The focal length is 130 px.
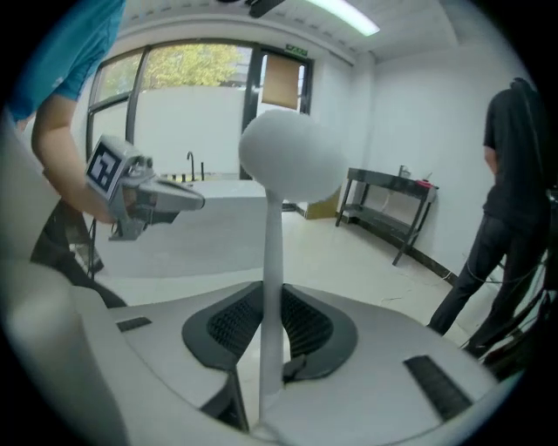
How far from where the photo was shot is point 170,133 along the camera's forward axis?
4.160 feet

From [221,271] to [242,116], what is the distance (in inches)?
74.82

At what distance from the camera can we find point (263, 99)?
1443 millimetres

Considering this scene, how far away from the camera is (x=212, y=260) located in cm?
82.9

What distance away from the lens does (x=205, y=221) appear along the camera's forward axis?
2.368 ft

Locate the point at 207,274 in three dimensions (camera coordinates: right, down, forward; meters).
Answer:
(-0.512, 0.401, 0.848)

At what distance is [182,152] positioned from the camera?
143.9cm

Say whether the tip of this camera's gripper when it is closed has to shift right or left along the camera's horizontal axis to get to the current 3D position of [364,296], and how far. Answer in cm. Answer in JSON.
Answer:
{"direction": "right", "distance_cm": 63.2}

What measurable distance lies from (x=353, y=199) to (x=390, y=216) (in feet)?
1.937

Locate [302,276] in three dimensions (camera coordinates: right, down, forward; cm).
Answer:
(18.8, 43.5, 94.7)

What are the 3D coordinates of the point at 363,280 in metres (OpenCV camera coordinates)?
(0.702, 0.495, 0.910)

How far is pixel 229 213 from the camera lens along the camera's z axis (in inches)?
30.11

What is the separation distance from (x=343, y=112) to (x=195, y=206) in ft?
7.801

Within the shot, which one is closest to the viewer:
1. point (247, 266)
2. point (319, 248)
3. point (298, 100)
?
point (247, 266)

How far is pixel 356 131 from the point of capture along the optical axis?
1575 millimetres

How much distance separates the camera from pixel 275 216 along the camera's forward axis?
131mm

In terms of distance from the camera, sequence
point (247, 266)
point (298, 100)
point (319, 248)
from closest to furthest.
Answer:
point (247, 266) < point (319, 248) < point (298, 100)

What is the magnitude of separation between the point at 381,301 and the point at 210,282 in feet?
3.968

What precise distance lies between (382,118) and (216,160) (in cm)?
242.3

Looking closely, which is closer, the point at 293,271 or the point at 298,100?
the point at 293,271

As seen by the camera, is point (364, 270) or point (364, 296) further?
point (364, 270)

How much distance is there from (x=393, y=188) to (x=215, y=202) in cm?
151.6

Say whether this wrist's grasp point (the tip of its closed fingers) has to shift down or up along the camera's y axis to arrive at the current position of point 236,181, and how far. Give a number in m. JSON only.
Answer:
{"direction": "up", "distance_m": 0.457}

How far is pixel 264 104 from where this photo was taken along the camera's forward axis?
1477 mm

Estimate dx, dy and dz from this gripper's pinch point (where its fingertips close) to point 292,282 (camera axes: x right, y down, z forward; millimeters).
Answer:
(115, 400, 780)

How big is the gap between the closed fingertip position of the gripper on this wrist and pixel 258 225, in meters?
0.768
